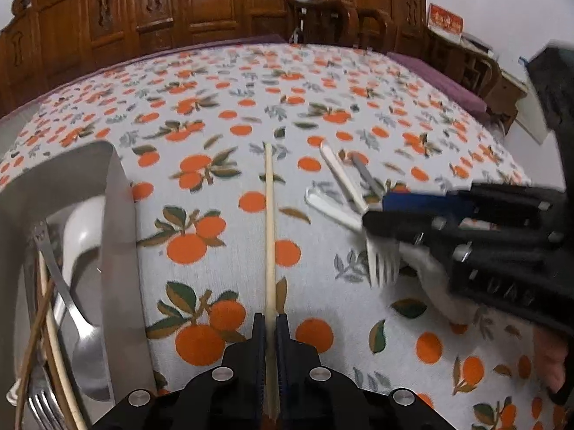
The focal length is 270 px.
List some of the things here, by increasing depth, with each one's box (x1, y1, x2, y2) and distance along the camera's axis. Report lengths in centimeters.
1. metal spoon: [34, 221, 110, 401], 12.1 cm
2. white plastic fork: [305, 187, 394, 287], 16.8 cm
3. purple seat cushion: [386, 53, 487, 117], 73.0 cm
4. purple seat cushion: [124, 34, 288, 64], 85.3 cm

